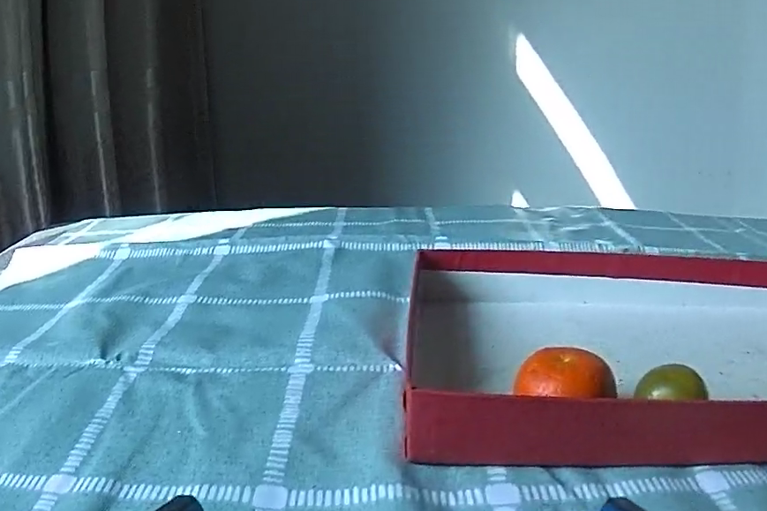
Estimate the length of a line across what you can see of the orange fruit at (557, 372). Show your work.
True size ~ 4.1 cm
Endpoints: (517, 372), (612, 372)
Size in pixels = 612 - 517 = 95 px
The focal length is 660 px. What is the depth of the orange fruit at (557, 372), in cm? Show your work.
Distance = focal length * true size / size in pixels = 660 * 4.1 / 95 = 28.5 cm
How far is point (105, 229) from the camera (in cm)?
62.9
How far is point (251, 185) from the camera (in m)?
1.325
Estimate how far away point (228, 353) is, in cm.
35.3
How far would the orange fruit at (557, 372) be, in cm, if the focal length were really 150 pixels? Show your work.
Distance = focal length * true size / size in pixels = 150 * 4.1 / 95 = 6.5 cm
